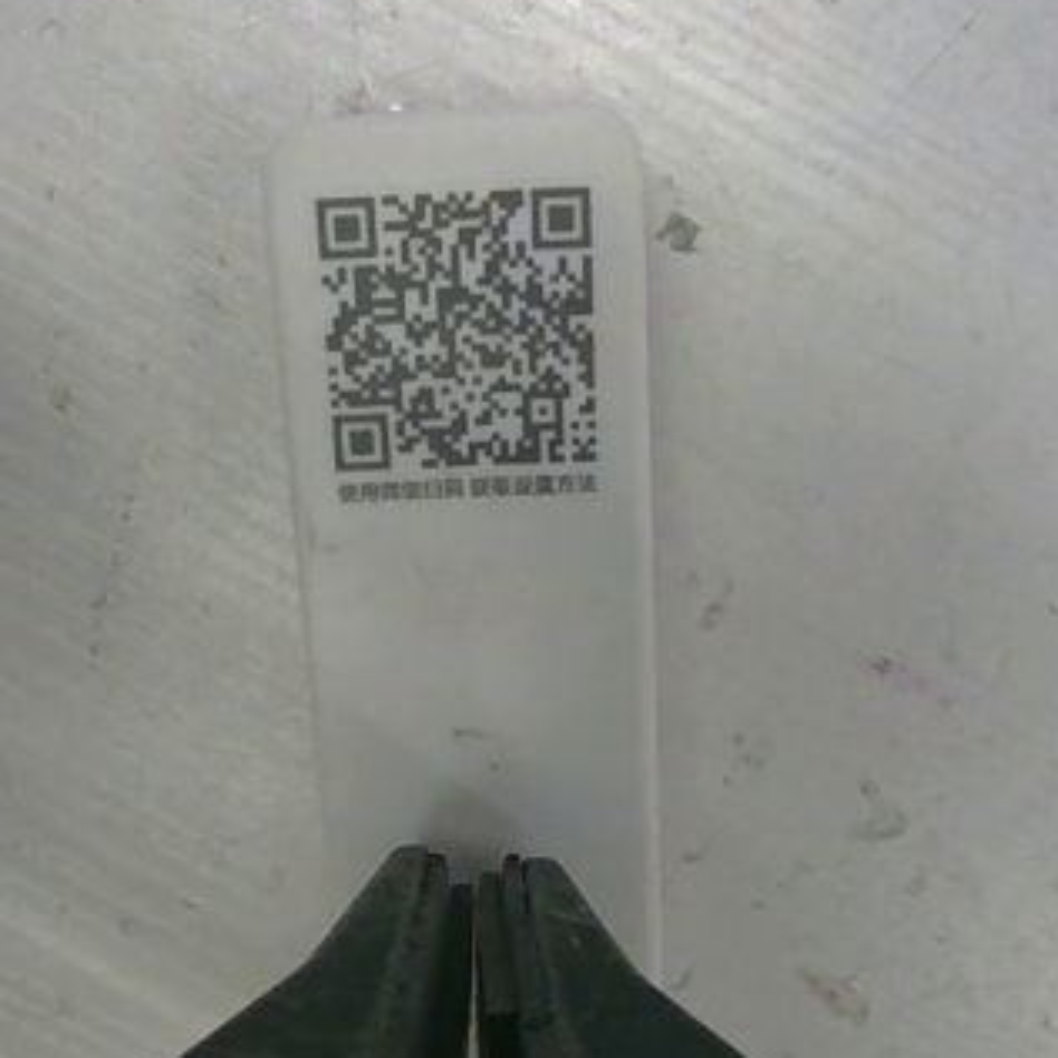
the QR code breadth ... 2.5 cm
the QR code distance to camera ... 13.4 cm
